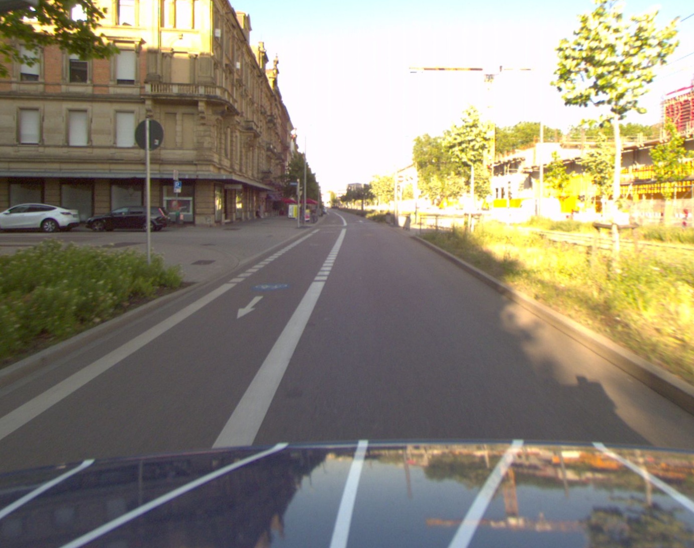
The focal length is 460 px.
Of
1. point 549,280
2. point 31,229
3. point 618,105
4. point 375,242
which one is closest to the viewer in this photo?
point 618,105

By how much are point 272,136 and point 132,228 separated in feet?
131

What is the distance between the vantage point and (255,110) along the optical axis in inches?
1827

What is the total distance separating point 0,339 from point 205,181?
86.7 ft

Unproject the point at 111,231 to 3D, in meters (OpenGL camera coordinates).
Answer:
(-13.69, 2.61, -27.10)

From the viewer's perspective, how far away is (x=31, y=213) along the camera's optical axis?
25002 millimetres

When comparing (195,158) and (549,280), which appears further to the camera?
(195,158)

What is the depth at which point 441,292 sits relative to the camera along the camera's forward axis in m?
8.49

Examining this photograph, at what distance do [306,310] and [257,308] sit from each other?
0.89 m

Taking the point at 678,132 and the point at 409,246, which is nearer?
the point at 409,246

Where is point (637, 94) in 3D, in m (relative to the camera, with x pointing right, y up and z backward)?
(4.59, 2.83, -6.73)

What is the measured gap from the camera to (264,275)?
11.2 m

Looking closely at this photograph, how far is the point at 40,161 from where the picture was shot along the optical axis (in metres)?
28.6

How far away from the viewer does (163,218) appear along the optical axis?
25.9 meters

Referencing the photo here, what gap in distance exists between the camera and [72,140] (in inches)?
1134

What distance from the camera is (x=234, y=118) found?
32407 mm

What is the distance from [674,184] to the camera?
3971 centimetres

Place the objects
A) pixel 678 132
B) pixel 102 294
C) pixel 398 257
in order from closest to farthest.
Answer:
1. pixel 102 294
2. pixel 398 257
3. pixel 678 132

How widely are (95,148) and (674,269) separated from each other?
31.3 metres

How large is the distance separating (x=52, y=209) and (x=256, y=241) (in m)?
13.3

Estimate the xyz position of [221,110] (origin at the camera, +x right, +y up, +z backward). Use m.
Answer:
(-8.24, 10.80, -29.22)

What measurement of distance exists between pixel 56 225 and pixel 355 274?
2145 centimetres

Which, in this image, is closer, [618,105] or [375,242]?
[618,105]
